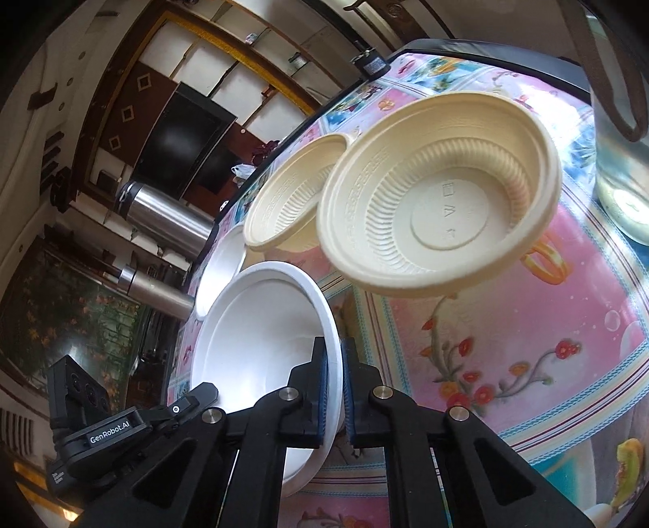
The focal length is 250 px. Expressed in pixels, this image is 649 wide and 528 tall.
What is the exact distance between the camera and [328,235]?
0.146m

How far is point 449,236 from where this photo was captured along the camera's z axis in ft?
0.463

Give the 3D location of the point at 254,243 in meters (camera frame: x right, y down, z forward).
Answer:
(-0.068, -0.031, 0.212)

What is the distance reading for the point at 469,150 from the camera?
0.449ft

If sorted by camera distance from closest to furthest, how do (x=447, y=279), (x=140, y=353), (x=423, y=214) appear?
1. (x=447, y=279)
2. (x=423, y=214)
3. (x=140, y=353)

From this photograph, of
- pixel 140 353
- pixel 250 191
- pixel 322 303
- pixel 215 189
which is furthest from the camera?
pixel 215 189

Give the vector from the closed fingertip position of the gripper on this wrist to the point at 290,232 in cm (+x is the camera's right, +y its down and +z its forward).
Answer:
(-3.1, -7.1, 5.4)

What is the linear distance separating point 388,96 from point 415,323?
335mm

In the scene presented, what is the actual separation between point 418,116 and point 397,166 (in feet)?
0.141

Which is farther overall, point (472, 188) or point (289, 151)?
point (289, 151)

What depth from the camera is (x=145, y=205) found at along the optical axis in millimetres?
481

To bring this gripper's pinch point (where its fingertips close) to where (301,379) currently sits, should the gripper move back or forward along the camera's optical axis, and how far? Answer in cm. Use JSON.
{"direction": "back", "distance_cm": 3.9}

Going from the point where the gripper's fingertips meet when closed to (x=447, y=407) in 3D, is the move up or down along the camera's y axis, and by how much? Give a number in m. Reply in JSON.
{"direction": "down", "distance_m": 0.026}

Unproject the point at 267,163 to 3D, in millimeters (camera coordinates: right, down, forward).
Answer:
(-157, -285, 558)

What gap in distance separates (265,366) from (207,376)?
0.165ft

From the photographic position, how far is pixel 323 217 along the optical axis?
0.155 m

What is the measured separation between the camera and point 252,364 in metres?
0.190

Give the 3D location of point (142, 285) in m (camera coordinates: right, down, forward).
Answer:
(-0.400, 0.014, 0.420)

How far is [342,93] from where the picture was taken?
433 millimetres

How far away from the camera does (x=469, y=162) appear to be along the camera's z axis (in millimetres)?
140

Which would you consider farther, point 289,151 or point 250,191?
point 250,191

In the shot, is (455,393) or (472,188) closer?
(455,393)

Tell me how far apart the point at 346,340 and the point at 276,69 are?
2.331 m

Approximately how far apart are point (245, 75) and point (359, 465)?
2.518 metres

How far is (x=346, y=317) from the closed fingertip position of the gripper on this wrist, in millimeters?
46

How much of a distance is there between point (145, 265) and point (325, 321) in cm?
395.6

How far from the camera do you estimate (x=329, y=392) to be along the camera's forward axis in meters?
0.094
